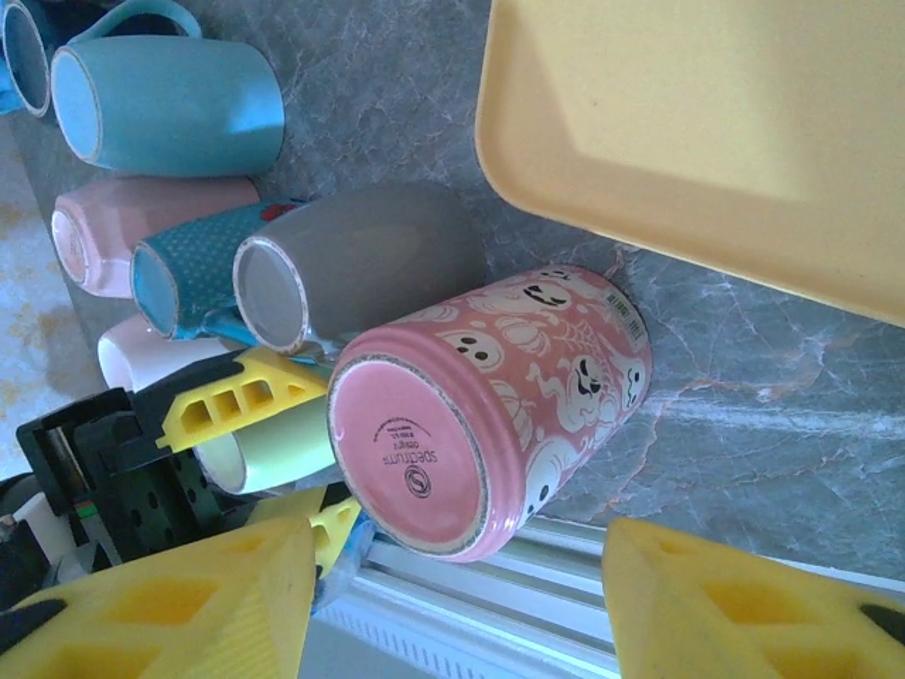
> After the wrist spins the camera 360 degrees about its viewing axis, where does the tray at x=724, y=135 appear, left or right?
right
> To slide the tray at x=724, y=135 to the horizontal centre of the photo, which way should it move, left or right?
left
